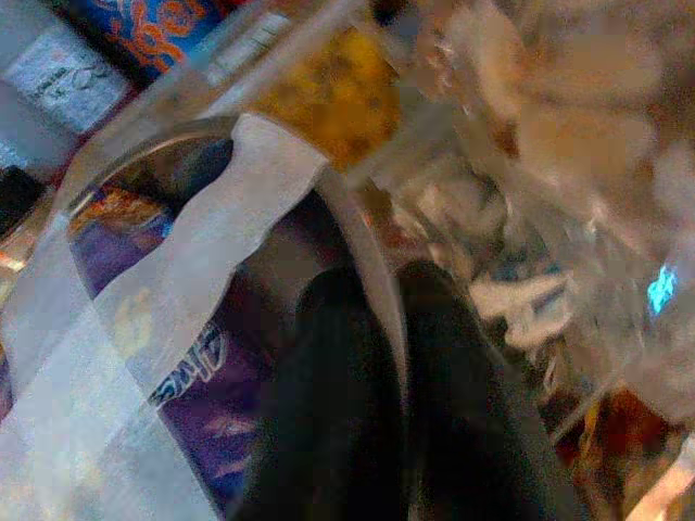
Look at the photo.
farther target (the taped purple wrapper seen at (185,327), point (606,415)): point (606,415)
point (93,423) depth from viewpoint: 9.9 centimetres
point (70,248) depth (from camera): 12.9 centimetres
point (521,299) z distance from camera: 18.7 centimetres
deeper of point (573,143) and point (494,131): point (494,131)
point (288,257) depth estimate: 10.9 centimetres
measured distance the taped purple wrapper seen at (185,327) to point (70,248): 5.9 centimetres
